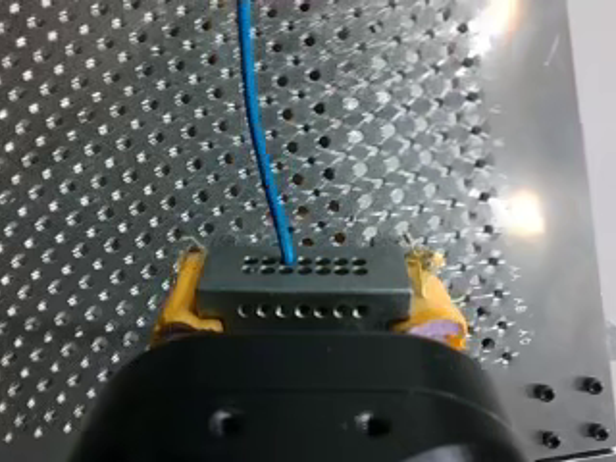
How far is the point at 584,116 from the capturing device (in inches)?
14.59

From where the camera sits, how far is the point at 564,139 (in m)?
0.365

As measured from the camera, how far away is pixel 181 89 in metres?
0.366

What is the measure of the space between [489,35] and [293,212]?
0.531 ft

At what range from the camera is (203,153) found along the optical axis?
14.50 inches

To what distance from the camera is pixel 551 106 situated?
14.29 inches

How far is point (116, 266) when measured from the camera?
37.6cm

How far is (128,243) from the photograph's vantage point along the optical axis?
0.374 metres

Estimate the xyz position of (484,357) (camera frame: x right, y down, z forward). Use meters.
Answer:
(0.114, 0.082, 0.375)

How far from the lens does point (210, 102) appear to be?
36.5cm

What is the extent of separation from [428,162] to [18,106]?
26.4 cm

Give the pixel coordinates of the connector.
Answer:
(299, 289)

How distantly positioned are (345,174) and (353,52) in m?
0.074

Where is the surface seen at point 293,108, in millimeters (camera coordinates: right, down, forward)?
(-9, -76, 365)

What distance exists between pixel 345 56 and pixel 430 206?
4.22 inches
